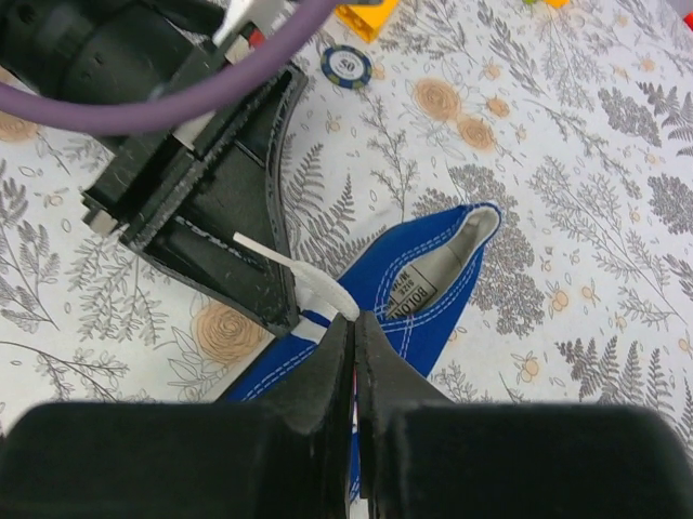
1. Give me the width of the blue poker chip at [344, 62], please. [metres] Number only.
0.038
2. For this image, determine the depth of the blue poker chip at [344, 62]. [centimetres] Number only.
35.2
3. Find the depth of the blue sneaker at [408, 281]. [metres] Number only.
0.245
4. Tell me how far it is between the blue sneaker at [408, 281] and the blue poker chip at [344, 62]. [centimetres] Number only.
19.7
